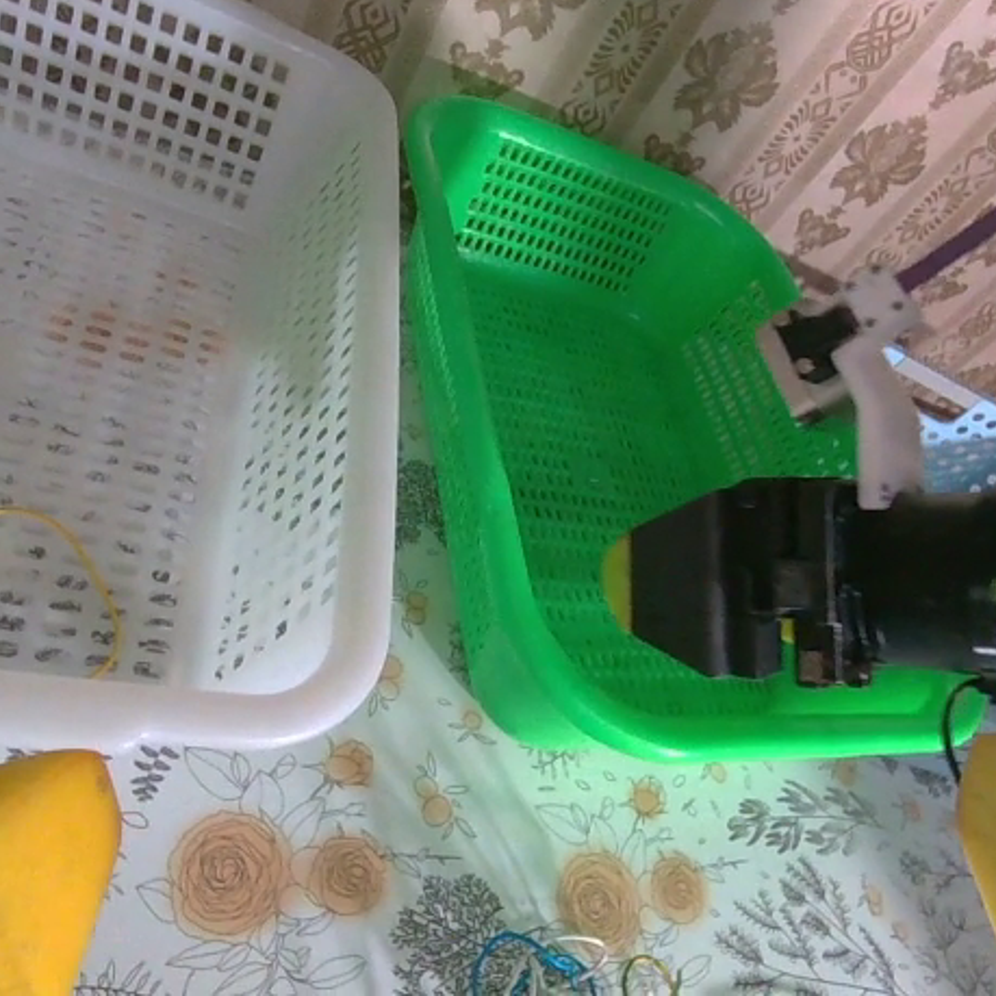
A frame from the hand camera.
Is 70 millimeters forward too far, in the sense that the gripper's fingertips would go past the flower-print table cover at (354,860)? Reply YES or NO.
NO
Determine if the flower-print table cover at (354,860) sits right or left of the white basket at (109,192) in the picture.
Right
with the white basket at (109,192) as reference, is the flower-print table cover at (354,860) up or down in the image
Down
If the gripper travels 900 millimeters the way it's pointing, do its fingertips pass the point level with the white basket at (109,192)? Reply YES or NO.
YES
